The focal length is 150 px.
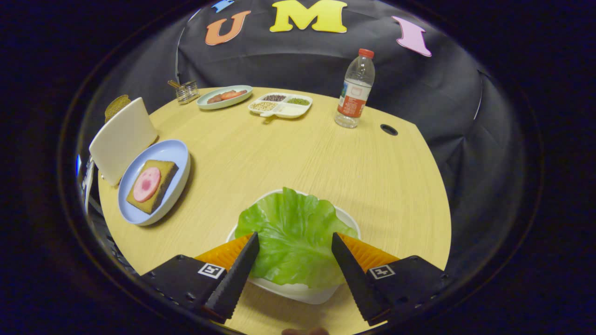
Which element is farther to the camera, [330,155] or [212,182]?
[330,155]

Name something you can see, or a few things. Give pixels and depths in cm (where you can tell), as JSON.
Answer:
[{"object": "small glass container", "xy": [186, 90]}, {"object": "pale blue plate", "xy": [158, 151]}, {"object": "green lettuce leaf", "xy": [293, 237], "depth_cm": 13.6}, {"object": "round wooden table", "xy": [298, 153], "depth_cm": 26.3}, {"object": "white toaster", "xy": [122, 138]}, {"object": "water bottle", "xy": [355, 90]}]

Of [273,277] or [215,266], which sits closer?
[215,266]

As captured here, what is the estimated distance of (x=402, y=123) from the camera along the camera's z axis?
16.55 inches

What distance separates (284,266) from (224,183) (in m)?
0.162

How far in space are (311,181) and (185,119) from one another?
47.5 centimetres

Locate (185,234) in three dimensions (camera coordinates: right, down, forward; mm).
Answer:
(-162, 102, 138)

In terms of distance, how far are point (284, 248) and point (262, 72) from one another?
0.784 meters

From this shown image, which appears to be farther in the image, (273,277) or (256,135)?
(256,135)

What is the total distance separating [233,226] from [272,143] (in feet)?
0.610

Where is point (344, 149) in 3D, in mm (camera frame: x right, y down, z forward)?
(82, -47, 283)

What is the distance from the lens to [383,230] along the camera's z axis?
0.171m

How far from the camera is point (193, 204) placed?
17.4 centimetres

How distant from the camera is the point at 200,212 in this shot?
0.550ft

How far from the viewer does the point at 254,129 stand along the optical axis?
1.019ft

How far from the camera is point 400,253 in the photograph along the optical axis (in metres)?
0.142

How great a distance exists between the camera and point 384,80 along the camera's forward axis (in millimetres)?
444

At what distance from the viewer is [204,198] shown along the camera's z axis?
0.603ft
